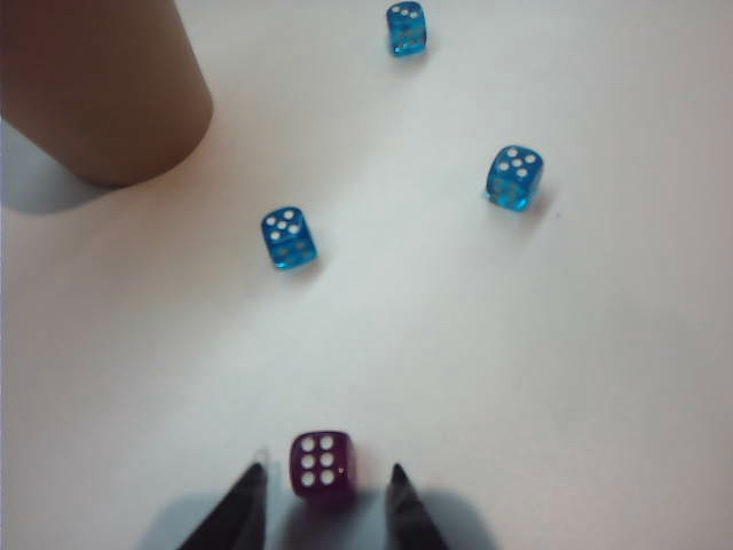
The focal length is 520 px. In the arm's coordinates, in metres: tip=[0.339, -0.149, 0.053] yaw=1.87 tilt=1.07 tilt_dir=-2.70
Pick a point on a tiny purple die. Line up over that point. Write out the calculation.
Tiny purple die: at (322, 455)
Going straight down, the gripper lands at: (339, 492)
Error right in the image ≈ -0.003 m
Error up in the image ≈ 0.006 m
Image right, in the arm's axes = (cos(yaw), sin(yaw)) = (cos(1.87), sin(1.87)) = (-0.295, 0.956)
Image up, in the arm's axes = (-sin(yaw), cos(yaw)) = (-0.956, -0.295)
Move = error right * image right + error up * image up = -0.003 * (-0.295, 0.956) + 0.006 * (-0.956, -0.295) = (-0.005, -0.005) m
New position = tip + move = (0.339, -0.149) + (-0.005, -0.005) = (0.334, -0.154) m
Distance to move = sqrt((-0.005)^2 + (-0.005)^2) = 0.007 m
Lined up already (within 0.02 m)? 0.007 < 0.02, so yes
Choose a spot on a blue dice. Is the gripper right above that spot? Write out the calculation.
Blue dice: at (286, 234)
Going straight down, the gripper lands at: (339, 492)
Error right in the image ≈ -0.016 m
Error up in the image ≈ 0.060 m
Image right, in the arm's axes = (cos(yaw), sin(yaw)) = (cos(1.87), sin(1.87)) = (-0.295, 0.956)
Image up, in the arm's axes = (-sin(yaw), cos(yaw)) = (-0.956, -0.295)
Move = error right * image right + error up * image up = -0.016 * (-0.295, 0.956) + 0.060 * (-0.956, -0.295) = (-0.053, -0.033) m
New position = tip + move = (0.339, -0.149) + (-0.053, -0.033) = (0.286, -0.182) m
Distance to move = sqrt((-0.053)^2 + (-0.033)^2) = 0.062 m
Lined up (within 0.02 m)? 0.062 >= 0.02, so no
